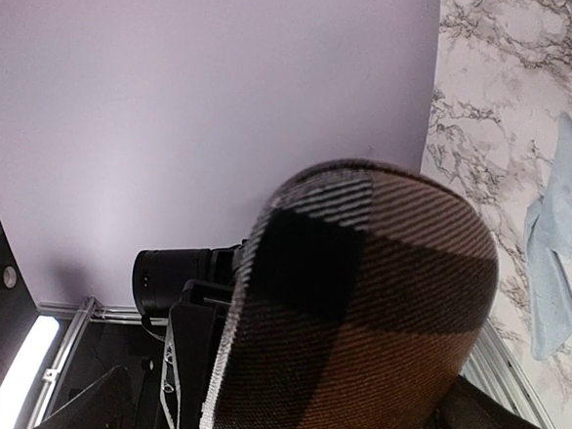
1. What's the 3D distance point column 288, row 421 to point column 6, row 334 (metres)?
3.138 m
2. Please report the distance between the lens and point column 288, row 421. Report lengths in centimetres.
6.4 cm
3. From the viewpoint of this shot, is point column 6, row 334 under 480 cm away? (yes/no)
yes
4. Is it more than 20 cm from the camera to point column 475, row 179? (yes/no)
yes
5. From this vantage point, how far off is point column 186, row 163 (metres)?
0.592 m
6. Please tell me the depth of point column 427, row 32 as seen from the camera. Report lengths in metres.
0.510 m
